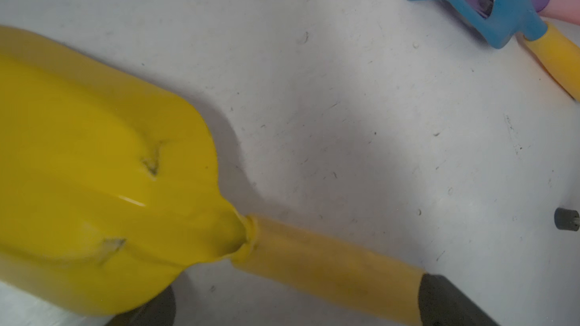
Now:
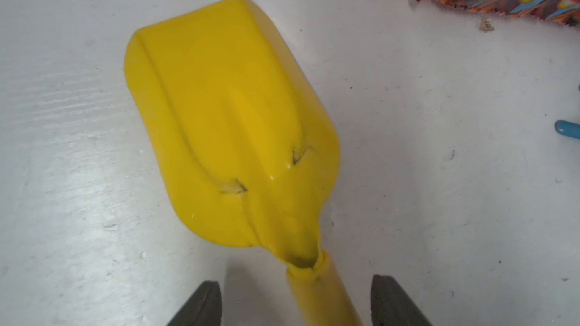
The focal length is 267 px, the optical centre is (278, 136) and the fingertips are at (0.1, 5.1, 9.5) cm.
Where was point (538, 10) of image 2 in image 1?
out of view
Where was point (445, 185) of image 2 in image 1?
[305, 69]
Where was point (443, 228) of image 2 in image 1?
[312, 114]
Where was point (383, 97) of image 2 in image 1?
out of view
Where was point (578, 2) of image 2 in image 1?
out of view
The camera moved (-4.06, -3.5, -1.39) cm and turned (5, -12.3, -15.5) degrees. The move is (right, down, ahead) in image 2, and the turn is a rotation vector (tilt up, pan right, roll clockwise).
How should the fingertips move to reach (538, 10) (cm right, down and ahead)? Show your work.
Match in image 1: out of view, so can't triangulate
Depth ≈ 15.3 cm
Right of the camera ≈ 14.9 cm
Down from the camera ≈ -6.8 cm
From the fingertips = (right, down, depth) - fingertips = (14.9, -6.8, 15.3) - (0.1, 5.1, 9.5) = (14.8, -11.9, 5.8) cm
Would closing now pinch that exact spot? no
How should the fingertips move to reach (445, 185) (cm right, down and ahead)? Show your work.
Match in image 1: (305, 69)
Lens distortion: small, but non-square pixels can throw off triangulation
Depth ≈ 14.0 cm
Right of the camera ≈ 8.7 cm
Down from the camera ≈ 2.3 cm
From the fingertips = (right, down, depth) - fingertips = (8.7, 2.3, 14.0) - (0.1, 5.1, 9.5) = (8.6, -2.8, 4.5) cm
Would closing now pinch that exact spot? no
